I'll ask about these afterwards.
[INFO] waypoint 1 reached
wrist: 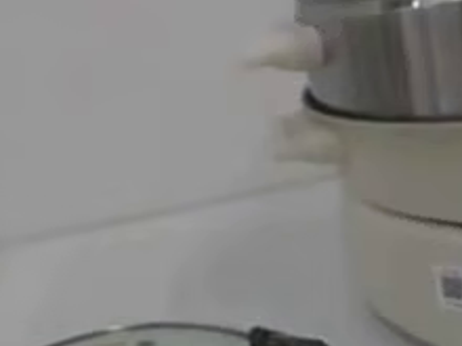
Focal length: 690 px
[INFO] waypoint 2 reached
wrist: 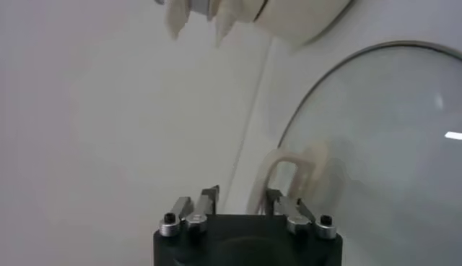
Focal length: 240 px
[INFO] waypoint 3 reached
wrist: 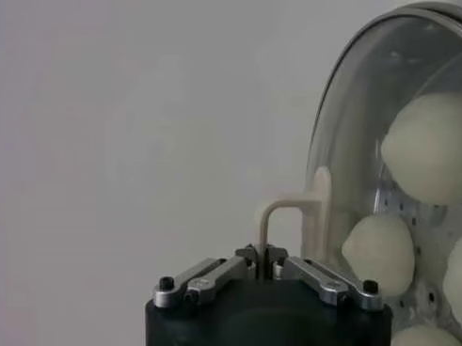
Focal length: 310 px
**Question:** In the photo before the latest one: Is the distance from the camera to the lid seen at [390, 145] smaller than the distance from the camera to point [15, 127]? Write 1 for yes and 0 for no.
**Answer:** 1

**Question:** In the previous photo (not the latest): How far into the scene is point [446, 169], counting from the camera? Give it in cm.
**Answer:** approximately 12.8 centimeters

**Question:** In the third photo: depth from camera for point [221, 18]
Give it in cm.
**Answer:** approximately 41.6 centimeters

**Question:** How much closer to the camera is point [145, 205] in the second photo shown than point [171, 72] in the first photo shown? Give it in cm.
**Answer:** 11.9 centimeters

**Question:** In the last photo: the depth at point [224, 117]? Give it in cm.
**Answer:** approximately 43.0 centimeters

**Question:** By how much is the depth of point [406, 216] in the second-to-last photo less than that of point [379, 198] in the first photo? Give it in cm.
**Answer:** 27.8 centimeters

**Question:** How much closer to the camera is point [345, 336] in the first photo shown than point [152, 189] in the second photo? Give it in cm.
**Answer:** 12.6 centimeters

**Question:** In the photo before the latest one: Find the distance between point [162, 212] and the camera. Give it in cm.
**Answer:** approximately 61.3 centimeters

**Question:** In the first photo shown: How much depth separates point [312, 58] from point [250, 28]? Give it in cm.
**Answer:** approximately 29.4 centimeters

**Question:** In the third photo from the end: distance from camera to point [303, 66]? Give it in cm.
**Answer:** approximately 42.1 centimeters

